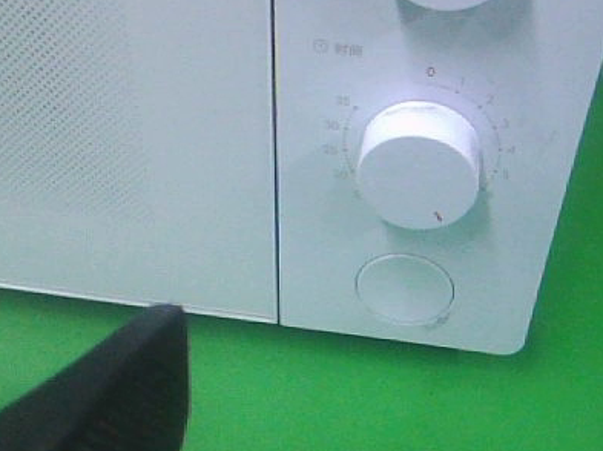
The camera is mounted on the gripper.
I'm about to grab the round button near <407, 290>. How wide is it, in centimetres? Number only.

3.4

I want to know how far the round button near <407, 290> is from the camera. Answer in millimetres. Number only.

272

